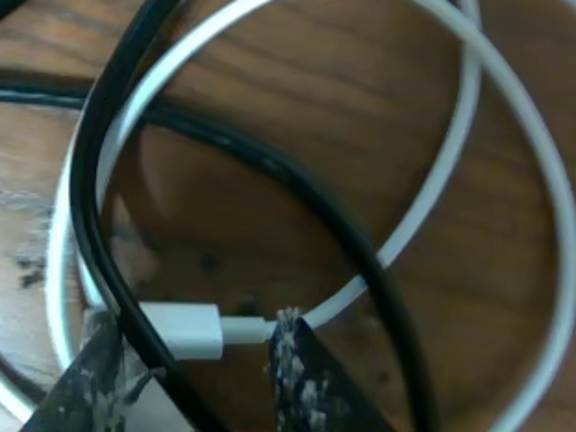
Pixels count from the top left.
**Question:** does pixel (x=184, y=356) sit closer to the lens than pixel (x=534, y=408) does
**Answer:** yep

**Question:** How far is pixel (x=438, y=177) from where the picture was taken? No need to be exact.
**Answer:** Pixel (x=438, y=177) sits 12 cm from the camera.

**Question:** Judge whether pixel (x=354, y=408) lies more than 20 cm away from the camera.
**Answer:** nope

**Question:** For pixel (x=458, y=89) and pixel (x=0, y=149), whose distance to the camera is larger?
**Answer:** Seen from the camera, of pixel (x=458, y=89) and pixel (x=0, y=149) the further one is pixel (x=458, y=89).

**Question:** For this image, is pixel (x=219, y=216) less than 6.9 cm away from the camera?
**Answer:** nope

